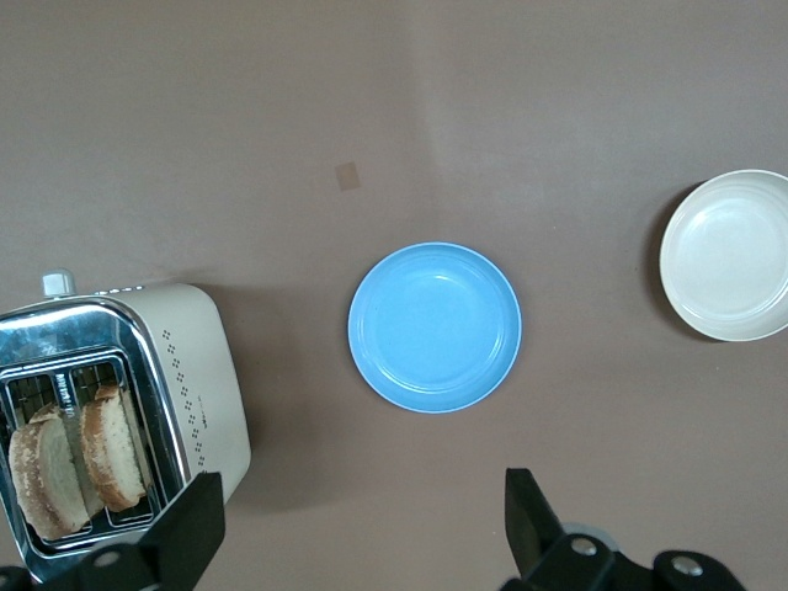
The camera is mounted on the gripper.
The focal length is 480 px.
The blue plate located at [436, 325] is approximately 20.0 cm in width.
